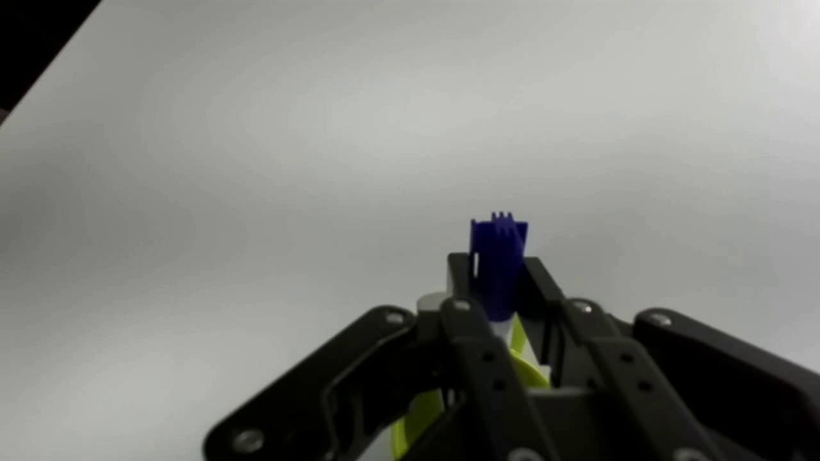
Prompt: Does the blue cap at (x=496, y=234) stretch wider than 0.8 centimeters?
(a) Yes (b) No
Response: a

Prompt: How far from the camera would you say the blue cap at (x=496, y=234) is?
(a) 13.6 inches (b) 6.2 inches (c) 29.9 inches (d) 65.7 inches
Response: b

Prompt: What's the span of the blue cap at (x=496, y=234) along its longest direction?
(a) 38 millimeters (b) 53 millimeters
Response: a

